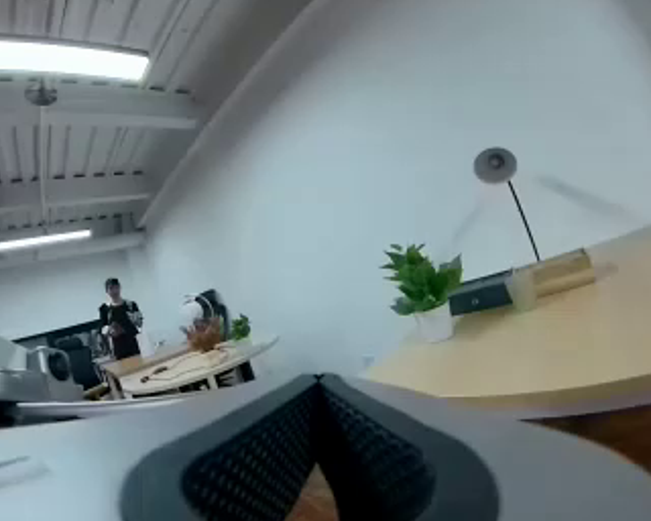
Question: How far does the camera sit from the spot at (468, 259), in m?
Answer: about 1.399 meters

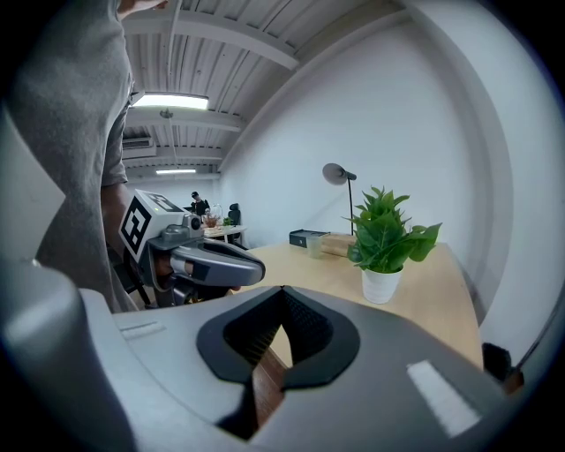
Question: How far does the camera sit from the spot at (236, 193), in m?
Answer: about 3.204 meters

